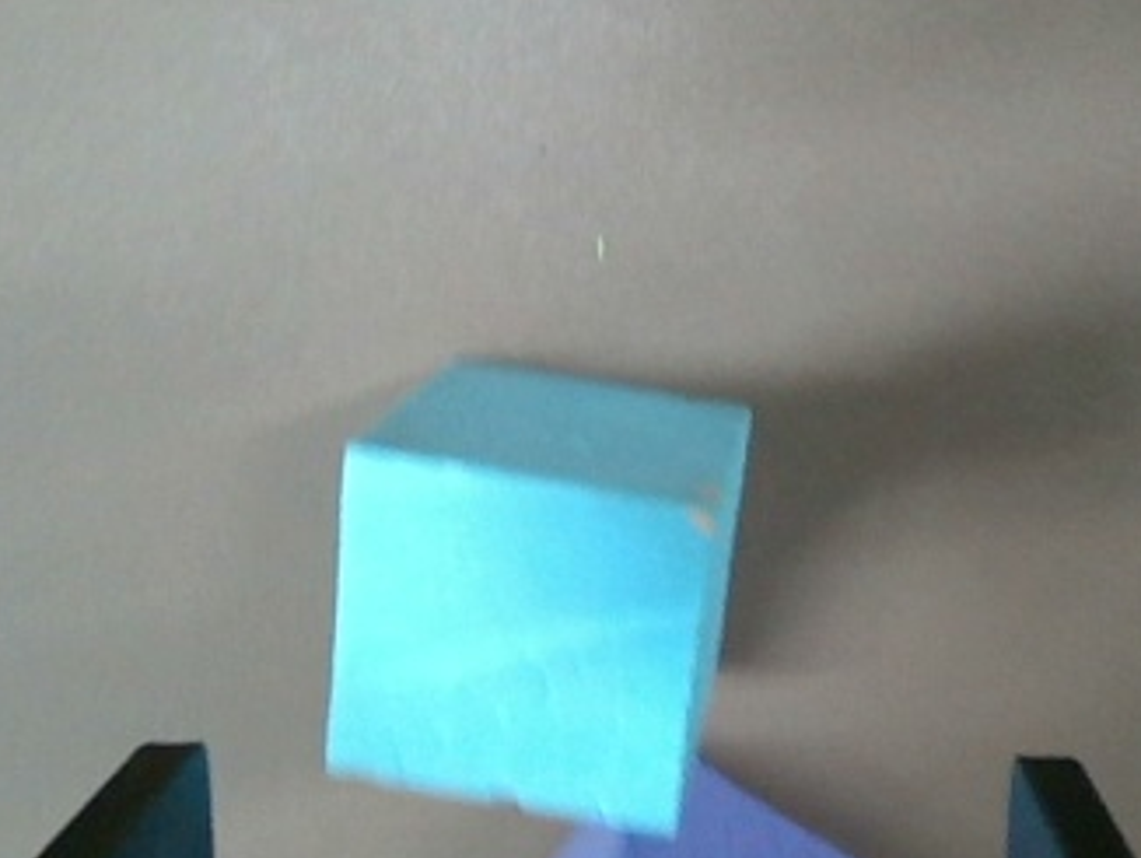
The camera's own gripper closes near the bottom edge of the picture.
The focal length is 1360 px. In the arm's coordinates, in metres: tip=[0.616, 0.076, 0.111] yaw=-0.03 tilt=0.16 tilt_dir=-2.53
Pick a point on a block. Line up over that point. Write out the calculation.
Block: at (533, 541)
Spot straight below the gripper: (677, 635)
Gap right in the image: about -0.022 m
Gap up in the image: about 0.015 m
Image right, in the arm's axes = (cos(yaw), sin(yaw)) = (cos(-0.03), sin(-0.03)) = (1.000, -0.030)
Image up, in the arm's axes = (-sin(yaw), cos(yaw)) = (0.030, 1.000)
Move = gap right * image right + gap up * image up = -0.022 * (1.000, -0.030) + 0.015 * (0.030, 1.000) = (-0.022, 0.016) m
Goal = tip + move = (0.616, 0.076) + (-0.022, 0.016) = (0.594, 0.092) m
Length of the move = sqrt((-0.022)^2 + 0.016^2) = 0.027 m
Lined up before moving (within 0.02 m)? 0.027 >= 0.02, so no
